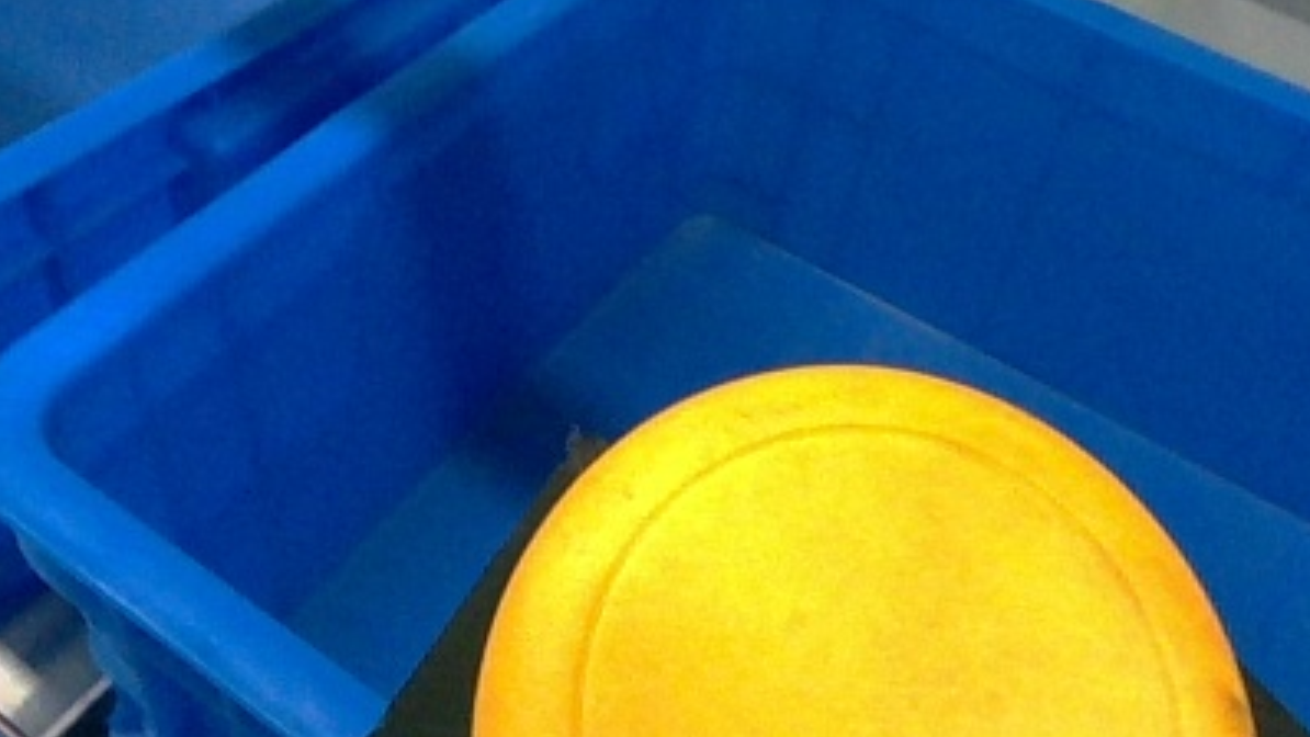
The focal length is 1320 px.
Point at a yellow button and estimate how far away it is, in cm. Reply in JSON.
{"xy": [864, 676], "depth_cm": 6.4}
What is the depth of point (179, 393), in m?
0.30
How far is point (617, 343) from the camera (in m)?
0.50
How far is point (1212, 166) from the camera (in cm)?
41.7
